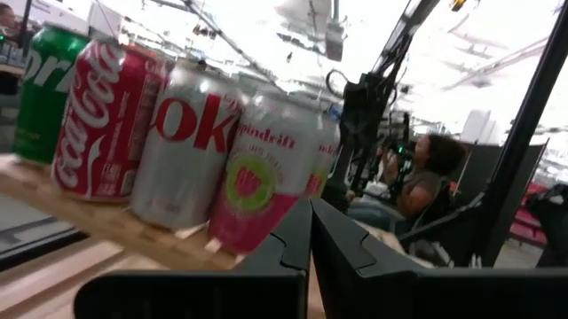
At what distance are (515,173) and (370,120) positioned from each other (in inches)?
16.44

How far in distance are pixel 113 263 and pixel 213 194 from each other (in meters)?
0.310

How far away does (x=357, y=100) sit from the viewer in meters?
0.552

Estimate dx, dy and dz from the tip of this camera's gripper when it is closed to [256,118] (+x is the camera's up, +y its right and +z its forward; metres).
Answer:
(0.050, -0.030, 0.093)

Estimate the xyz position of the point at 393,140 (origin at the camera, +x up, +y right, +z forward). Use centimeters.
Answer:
(4.2, 20.9, 55.6)

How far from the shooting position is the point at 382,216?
201.3 cm

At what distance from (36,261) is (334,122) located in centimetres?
42.4

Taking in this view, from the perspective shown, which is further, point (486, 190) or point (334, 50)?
point (334, 50)

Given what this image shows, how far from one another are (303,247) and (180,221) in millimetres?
171

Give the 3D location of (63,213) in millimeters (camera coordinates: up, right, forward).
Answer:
(-39, -169, 216)

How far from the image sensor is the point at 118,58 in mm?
204

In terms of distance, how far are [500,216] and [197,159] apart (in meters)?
0.802

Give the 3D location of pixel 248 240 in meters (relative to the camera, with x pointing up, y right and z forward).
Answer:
(-0.058, -0.027, 0.211)

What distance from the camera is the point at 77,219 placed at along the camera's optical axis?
214 millimetres

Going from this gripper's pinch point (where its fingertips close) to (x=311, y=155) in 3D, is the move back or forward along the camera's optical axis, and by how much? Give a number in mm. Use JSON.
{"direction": "forward", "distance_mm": 103}

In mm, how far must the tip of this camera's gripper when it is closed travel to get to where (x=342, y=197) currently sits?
646

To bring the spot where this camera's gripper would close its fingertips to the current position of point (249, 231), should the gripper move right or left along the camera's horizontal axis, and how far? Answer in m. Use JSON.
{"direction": "left", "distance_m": 0.036}

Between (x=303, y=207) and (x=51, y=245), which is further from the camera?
(x=51, y=245)

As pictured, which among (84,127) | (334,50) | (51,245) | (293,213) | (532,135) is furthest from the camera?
(334,50)

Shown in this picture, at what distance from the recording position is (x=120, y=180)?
22.3cm

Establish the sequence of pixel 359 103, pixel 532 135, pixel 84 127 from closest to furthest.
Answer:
pixel 84 127
pixel 359 103
pixel 532 135

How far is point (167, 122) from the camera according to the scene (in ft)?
0.662

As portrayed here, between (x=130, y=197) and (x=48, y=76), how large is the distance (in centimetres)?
11.8

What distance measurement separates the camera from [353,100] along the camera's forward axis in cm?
55.4

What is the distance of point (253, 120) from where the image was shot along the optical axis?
20.4 cm

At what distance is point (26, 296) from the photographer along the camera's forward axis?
0.321 meters

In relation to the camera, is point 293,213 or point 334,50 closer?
point 293,213
